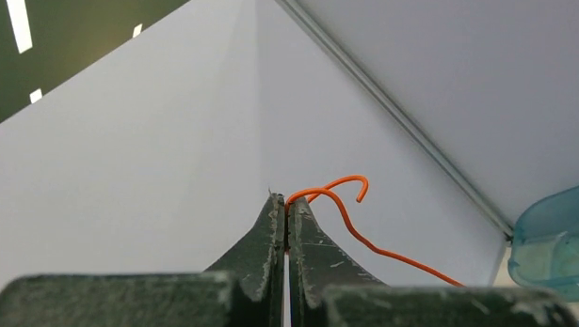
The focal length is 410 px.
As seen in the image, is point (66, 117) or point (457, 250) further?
point (457, 250)

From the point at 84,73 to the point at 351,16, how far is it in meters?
0.57

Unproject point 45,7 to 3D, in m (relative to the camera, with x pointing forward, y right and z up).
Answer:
(2.317, -1.421, 0.913)

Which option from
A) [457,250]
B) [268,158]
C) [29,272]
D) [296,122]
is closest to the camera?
[29,272]

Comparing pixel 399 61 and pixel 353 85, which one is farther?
pixel 353 85

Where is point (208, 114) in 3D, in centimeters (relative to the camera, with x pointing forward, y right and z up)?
(79.9, -15.9, 9.8)

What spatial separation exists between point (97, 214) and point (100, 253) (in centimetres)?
6.2

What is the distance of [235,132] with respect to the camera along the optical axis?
2.669 feet

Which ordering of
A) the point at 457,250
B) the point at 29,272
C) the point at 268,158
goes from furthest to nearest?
the point at 457,250
the point at 268,158
the point at 29,272

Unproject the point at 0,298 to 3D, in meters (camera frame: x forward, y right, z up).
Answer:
(0.033, -0.023, -0.011)

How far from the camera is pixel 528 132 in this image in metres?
0.85

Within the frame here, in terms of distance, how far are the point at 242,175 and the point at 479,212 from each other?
64.2 cm

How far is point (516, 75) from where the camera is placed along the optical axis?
0.79 meters

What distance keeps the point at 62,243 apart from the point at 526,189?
0.96 metres

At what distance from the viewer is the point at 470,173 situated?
1014 millimetres

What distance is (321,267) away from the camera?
0.278 ft

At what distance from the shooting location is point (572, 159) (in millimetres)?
829

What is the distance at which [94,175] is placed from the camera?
674mm

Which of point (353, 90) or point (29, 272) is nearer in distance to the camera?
point (29, 272)

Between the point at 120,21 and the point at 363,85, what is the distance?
2579 mm

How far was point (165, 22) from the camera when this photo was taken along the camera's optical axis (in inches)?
32.15

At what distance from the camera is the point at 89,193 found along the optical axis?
661mm

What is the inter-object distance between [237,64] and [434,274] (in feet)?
2.05
